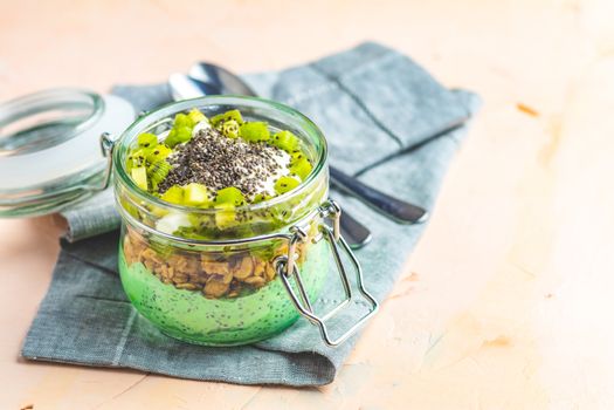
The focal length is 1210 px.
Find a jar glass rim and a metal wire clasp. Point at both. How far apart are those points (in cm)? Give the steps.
Jar glass rim: at (214, 102), depth ≈ 59.1 cm
Metal wire clasp: at (337, 250), depth ≈ 54.2 cm
Gap in the image plane ≈ 9.2 cm
Depth gap = 59.1 - 54.2 = 4.9 cm
Straight-line distance = sqrt(gap in the image plane^2 + depth gap^2) = sqrt(9.2^2 + 4.9^2) = 10.4 cm
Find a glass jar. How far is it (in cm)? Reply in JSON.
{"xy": [232, 244], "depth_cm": 51.1}
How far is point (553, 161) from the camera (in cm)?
68.7
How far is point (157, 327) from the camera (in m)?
0.560
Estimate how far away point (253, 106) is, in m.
0.590
